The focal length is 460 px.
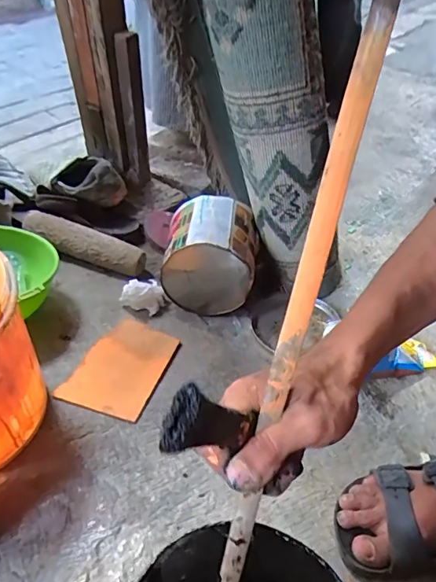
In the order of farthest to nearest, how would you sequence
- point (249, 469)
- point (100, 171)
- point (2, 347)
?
1. point (100, 171)
2. point (2, 347)
3. point (249, 469)

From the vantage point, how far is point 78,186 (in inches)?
35.20

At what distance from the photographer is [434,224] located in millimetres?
402

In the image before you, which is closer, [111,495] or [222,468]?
[222,468]

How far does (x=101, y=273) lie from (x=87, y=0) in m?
0.459

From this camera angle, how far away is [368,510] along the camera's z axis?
0.484 metres

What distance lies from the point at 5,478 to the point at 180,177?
28.66 inches

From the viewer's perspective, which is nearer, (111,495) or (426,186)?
(111,495)

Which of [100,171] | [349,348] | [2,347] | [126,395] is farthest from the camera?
[100,171]

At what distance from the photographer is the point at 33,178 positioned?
3.258 ft

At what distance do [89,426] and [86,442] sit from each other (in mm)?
22

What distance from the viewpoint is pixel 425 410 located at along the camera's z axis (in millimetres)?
651

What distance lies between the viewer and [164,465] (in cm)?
53.5

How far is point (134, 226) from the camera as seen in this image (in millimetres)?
939

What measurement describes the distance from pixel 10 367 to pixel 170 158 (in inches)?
30.28

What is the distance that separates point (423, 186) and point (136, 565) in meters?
1.022

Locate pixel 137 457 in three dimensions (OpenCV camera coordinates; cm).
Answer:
(-9.6, 19.7, 54.0)

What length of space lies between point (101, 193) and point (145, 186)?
116 mm

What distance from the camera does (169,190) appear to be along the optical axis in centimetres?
102.0

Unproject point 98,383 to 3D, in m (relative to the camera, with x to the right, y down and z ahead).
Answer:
(-0.161, 0.125, 0.620)

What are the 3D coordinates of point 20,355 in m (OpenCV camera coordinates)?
(-0.207, 0.067, 0.482)

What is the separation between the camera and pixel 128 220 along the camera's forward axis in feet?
3.096

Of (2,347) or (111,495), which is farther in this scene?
(111,495)
